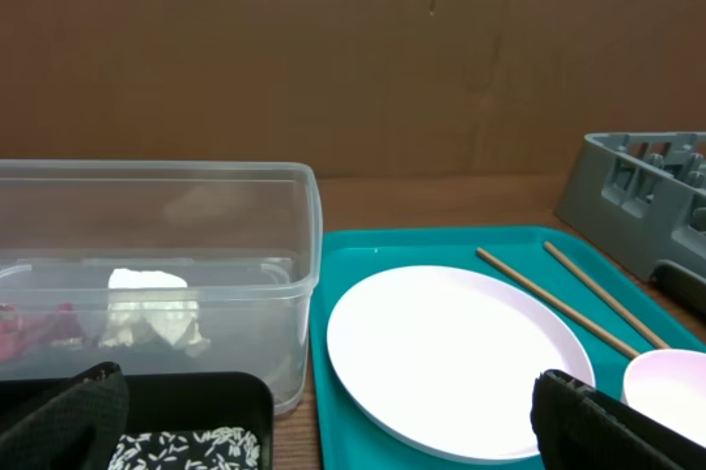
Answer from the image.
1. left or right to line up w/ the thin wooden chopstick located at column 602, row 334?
right
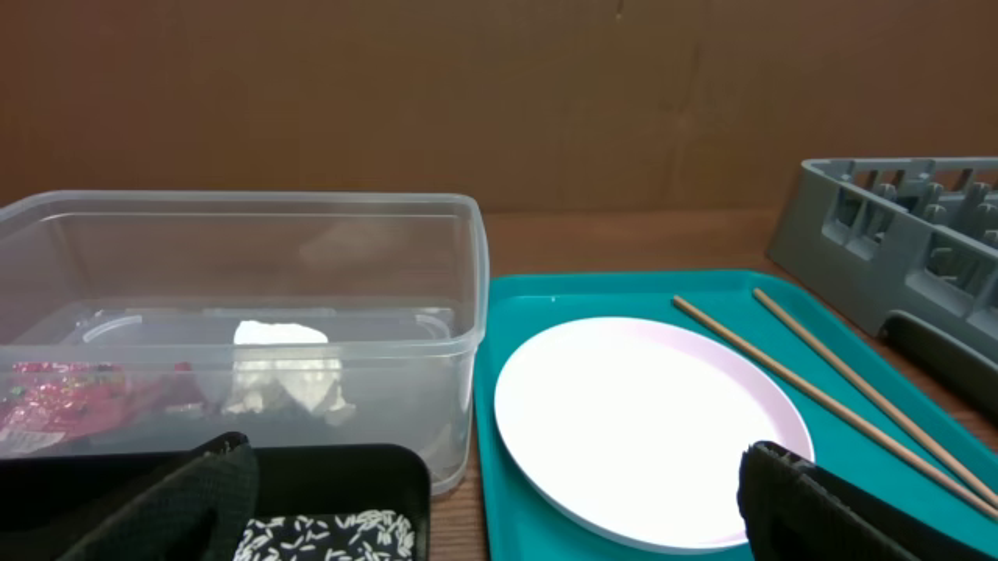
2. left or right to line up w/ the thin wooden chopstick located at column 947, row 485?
right
